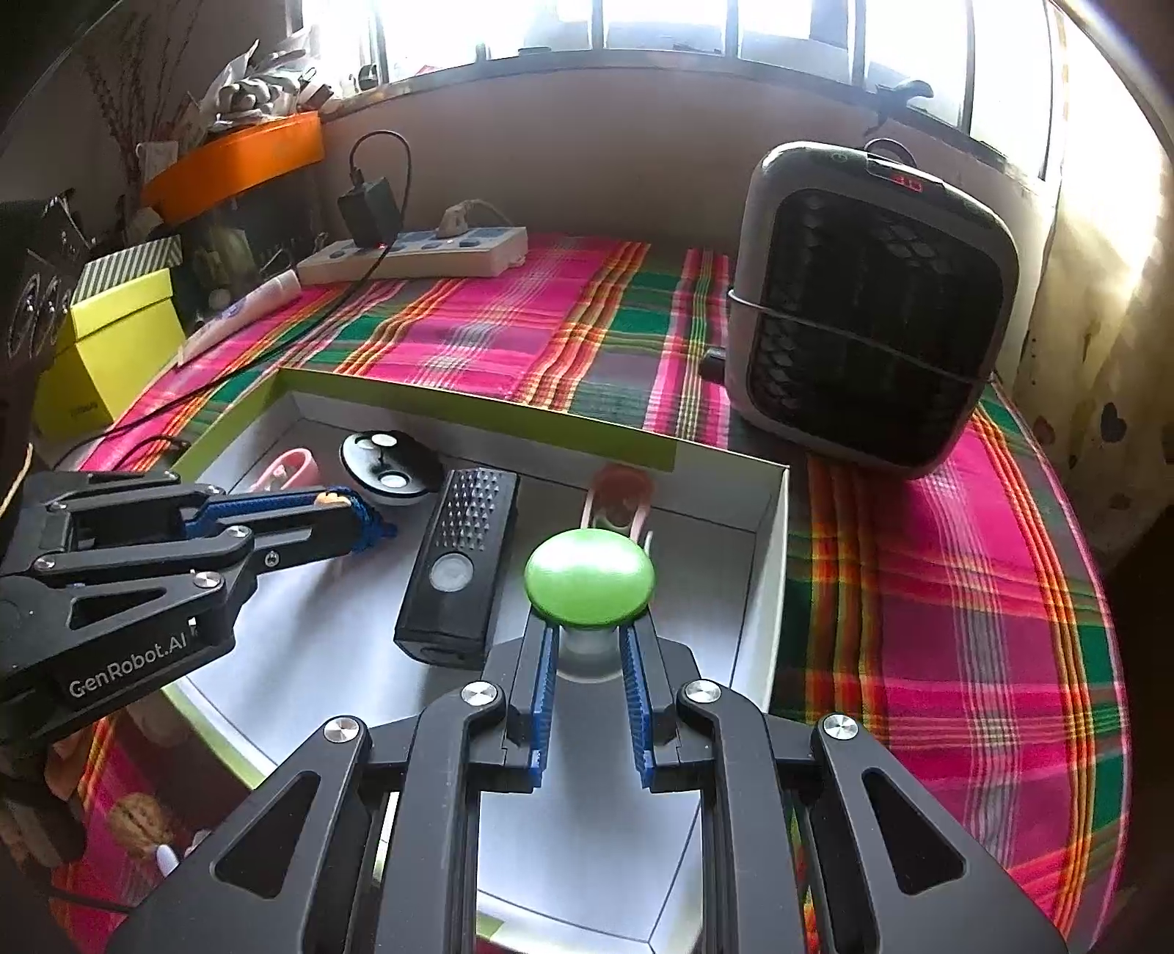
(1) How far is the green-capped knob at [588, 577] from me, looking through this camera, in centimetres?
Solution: 11.0 centimetres
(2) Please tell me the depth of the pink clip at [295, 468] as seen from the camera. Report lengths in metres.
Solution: 0.170 metres
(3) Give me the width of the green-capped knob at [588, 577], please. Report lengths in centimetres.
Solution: 3.2 centimetres
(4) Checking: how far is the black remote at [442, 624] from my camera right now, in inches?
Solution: 4.5 inches
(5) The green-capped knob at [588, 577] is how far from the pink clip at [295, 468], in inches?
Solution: 5.7 inches
